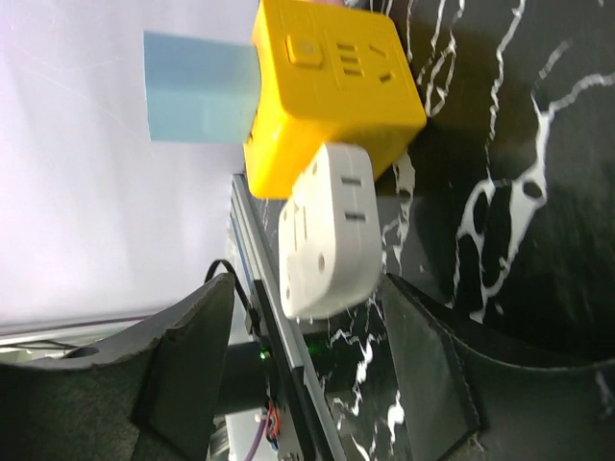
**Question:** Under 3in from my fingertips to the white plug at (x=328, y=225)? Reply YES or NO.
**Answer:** YES.

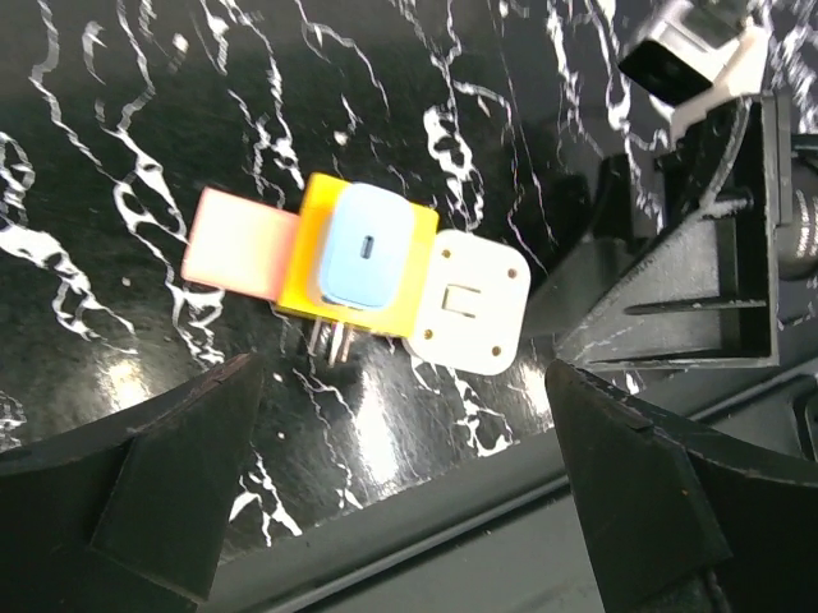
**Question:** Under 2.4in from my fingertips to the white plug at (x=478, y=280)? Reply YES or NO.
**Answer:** NO.

